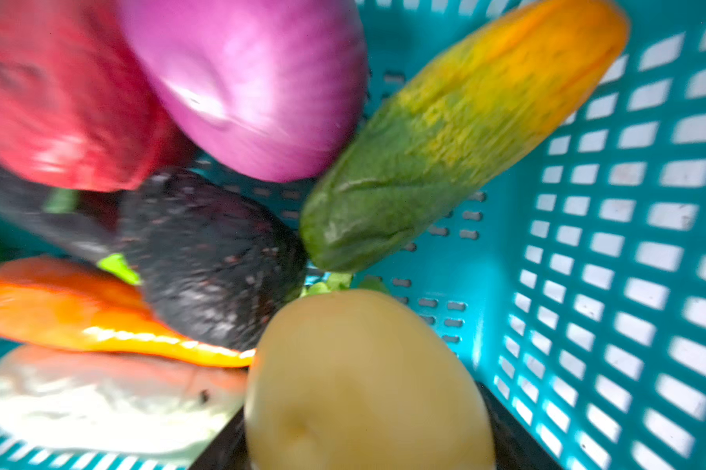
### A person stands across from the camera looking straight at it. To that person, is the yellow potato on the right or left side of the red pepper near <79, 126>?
left

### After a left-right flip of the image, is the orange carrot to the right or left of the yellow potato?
right

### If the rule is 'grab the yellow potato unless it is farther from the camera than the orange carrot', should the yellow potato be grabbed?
yes

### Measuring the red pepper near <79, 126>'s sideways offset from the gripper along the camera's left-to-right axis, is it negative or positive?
negative

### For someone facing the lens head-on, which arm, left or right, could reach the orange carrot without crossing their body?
right

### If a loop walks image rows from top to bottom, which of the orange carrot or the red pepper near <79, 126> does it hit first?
the red pepper

